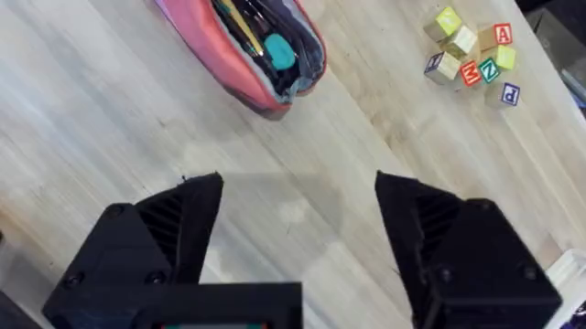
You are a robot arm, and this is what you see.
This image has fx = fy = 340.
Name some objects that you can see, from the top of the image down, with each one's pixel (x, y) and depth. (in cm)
1. yellow pencil: [235, 15], 37.3 cm
2. wooden letter block: [447, 22], 45.5 cm
3. pink pencil case: [200, 25], 32.9 cm
4. wooden letter block: [495, 35], 47.9 cm
5. wooden letter block: [461, 43], 46.2 cm
6. teal plastic object: [282, 54], 38.7 cm
7. wooden letter block: [504, 57], 48.1 cm
8. wooden letter block: [442, 68], 45.6 cm
9. wooden letter block: [489, 69], 47.5 cm
10. wooden letter block: [471, 75], 46.6 cm
11. wooden letter block: [503, 95], 48.3 cm

